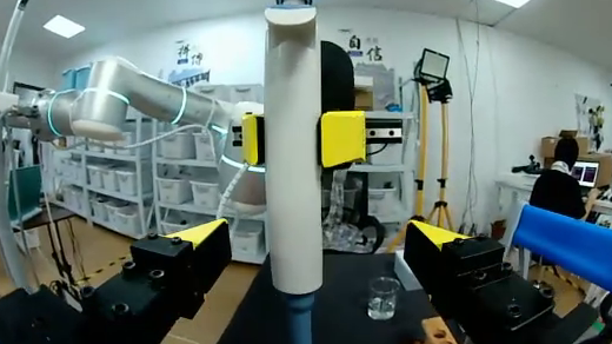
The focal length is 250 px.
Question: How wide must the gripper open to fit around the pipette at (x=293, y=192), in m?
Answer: Somewhere near 0.023 m.

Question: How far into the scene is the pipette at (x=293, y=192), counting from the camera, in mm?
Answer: Its depth is about 98 mm.

